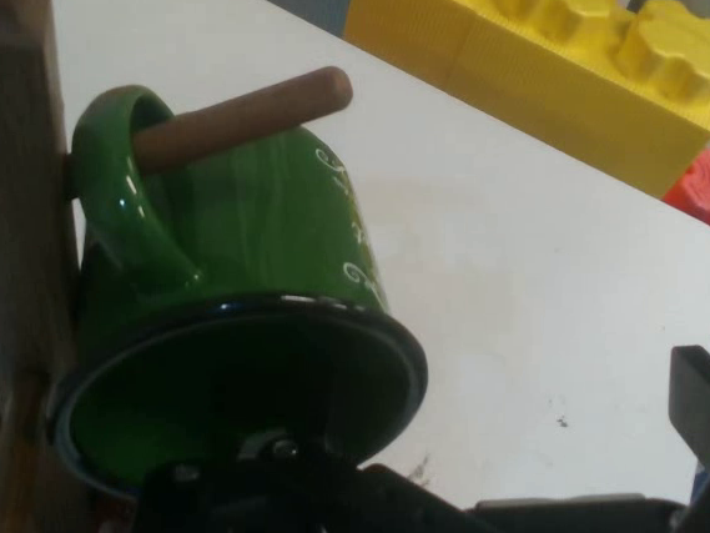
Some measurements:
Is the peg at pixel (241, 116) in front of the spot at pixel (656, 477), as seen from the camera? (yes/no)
Yes.
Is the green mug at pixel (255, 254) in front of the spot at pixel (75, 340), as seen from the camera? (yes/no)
Yes.
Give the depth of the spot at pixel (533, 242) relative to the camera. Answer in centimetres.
Approx. 54.3 centimetres.
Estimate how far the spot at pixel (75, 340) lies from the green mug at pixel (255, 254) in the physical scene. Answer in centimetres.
Approx. 6.0 centimetres.
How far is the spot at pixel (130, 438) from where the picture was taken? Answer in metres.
Approx. 0.201 metres.
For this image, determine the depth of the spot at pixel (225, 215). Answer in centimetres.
Approx. 17.7 centimetres.
